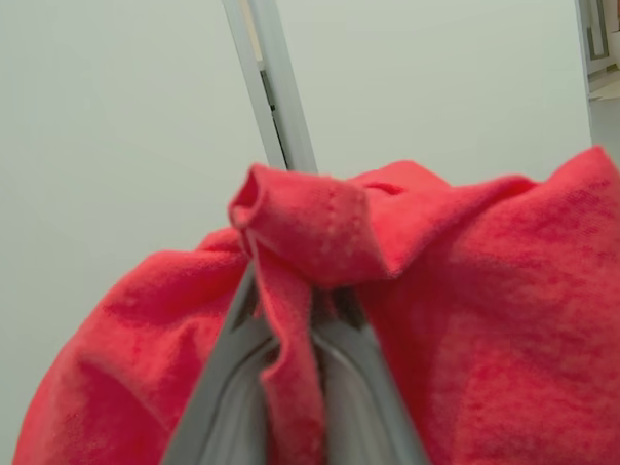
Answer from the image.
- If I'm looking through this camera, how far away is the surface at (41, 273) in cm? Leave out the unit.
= 52.6
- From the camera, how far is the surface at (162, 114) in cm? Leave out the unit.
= 60.4
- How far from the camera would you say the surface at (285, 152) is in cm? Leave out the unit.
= 73.2
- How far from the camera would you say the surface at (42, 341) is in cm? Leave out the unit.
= 52.9
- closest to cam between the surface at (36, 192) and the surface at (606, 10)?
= surface at (36, 192)
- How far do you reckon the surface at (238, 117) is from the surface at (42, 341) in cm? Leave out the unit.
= 36.5
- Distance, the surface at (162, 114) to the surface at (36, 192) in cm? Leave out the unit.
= 17.4
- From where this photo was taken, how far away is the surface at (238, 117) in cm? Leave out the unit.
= 67.3
